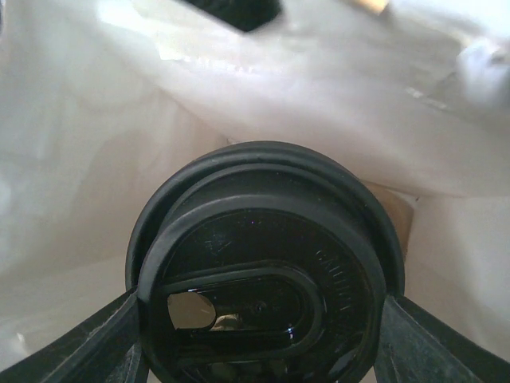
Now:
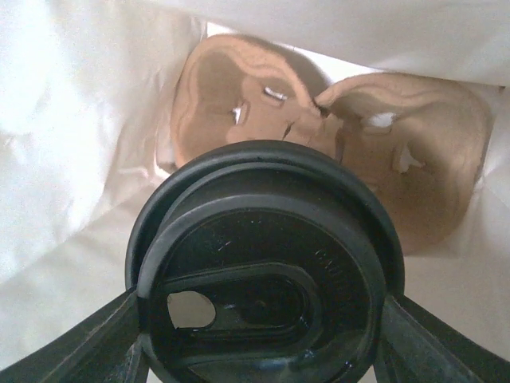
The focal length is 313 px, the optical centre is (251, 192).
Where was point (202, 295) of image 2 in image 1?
moved
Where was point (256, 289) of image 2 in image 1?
moved
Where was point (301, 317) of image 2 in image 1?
moved
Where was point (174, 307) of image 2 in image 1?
moved
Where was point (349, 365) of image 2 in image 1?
moved
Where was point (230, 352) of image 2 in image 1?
moved
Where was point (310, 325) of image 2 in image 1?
moved
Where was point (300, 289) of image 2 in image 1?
on the gripper
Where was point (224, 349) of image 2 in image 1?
moved
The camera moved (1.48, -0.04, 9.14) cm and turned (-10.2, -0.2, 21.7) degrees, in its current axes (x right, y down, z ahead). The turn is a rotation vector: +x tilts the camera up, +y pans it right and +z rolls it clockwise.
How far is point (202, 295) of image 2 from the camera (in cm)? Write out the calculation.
Same point in image 1: it moved, so can't triangulate
Depth ≈ 8.8 cm
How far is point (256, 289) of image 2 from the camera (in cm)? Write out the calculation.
Same point in image 1: it moved, so can't triangulate
Depth ≈ 8.6 cm
